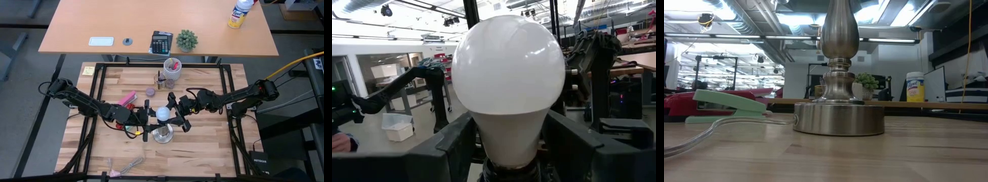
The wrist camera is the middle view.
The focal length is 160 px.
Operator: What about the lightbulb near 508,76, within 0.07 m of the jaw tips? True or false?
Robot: true
